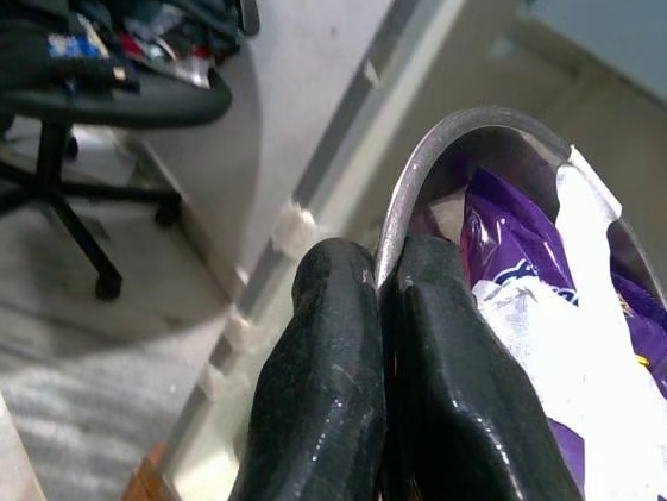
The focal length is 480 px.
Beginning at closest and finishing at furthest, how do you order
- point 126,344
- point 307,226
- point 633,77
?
point 633,77
point 307,226
point 126,344

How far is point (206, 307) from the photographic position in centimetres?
110.4

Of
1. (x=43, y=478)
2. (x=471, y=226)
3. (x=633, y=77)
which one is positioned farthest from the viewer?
(x=43, y=478)

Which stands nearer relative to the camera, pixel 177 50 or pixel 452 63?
pixel 452 63

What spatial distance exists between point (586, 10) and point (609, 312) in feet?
0.81

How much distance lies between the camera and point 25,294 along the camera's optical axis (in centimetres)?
93.1

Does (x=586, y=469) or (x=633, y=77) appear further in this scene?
(x=633, y=77)

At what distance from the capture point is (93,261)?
96.6 cm

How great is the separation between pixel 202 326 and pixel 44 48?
609 millimetres

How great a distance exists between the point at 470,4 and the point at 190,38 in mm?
682

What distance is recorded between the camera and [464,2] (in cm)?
28.2

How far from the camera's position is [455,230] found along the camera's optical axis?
132 millimetres

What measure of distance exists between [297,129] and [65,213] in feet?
1.70

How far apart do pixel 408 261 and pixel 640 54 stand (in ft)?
0.94

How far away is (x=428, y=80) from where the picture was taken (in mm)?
318

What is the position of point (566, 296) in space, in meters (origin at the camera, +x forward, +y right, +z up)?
(0.122, 0.059, -0.012)

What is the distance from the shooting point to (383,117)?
12.57 inches

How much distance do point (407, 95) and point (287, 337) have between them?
0.913 feet

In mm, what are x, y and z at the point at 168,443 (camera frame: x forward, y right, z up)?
(567, -191, -223)

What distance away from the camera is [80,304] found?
3.170 ft

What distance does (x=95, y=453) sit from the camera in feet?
2.62

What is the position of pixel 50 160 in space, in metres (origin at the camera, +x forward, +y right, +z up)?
(0.987, -0.579, 0.185)

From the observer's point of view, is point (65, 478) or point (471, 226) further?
point (65, 478)
